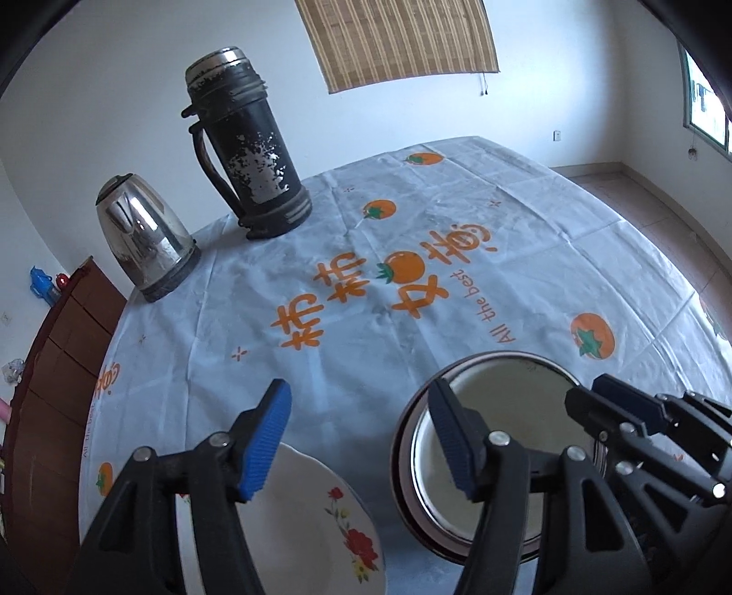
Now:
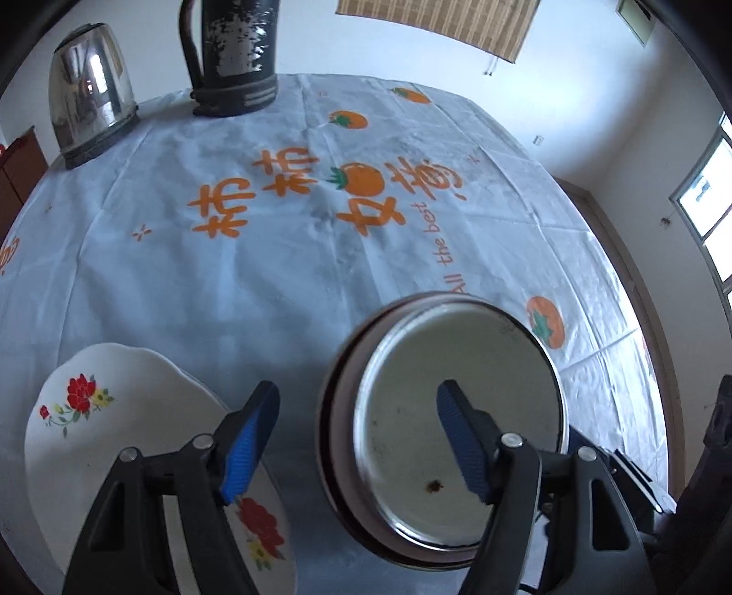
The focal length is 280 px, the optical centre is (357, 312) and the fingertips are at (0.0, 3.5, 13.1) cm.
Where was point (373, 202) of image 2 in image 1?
[418, 285]
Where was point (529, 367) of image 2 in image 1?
[560, 394]
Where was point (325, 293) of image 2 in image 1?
[397, 375]
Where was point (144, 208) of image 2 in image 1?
[235, 333]
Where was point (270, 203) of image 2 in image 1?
[337, 311]
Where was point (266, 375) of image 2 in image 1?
[361, 447]
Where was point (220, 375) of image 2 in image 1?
[326, 452]
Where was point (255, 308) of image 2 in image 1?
[345, 398]
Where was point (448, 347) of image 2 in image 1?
[487, 396]
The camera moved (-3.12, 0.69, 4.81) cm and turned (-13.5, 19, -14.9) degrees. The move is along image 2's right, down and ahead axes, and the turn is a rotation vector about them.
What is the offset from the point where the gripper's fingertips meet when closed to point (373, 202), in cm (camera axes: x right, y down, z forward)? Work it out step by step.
Match in image 1: (418, 285)
Lens distortion: small
With the camera's turn undone = (418, 285) rotated by (13.5, -19, 14.9) degrees = (339, 222)
Disparity in x = 339 - 373 = -34 px
Pixels from centre = 339 - 357 = -18 px
Depth = (focal length · move right - pixels from centre · move ahead) / disparity = (280 · (-3.12) - (-18) · 4.81) / (-34) = (-873.6 - (-86.58)) / (-34) = -787.02 / (-34) = 23.1 cm
Right of the camera ≈ 1.4 cm
Down from the camera ≈ -9.6 cm
Offset = (right, down, depth) - fingertips = (1.4, -9.6, 23.1) - (0.0, 3.5, 13.1) = (1.4, -13.1, 10.0) cm
Between the fingers? no
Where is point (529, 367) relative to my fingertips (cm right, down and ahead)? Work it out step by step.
Match in image 1: (560, 394)
Lens distortion: too large to triangulate
Estimated depth ≈ 12.3 cm
Right of the camera ≈ 8.8 cm
Down from the camera ≈ 2.8 cm
Offset = (right, down, depth) - fingertips = (8.8, 2.8, 12.3) - (0.0, 3.5, 13.1) = (8.8, -0.7, -0.8) cm
Between the fingers? no
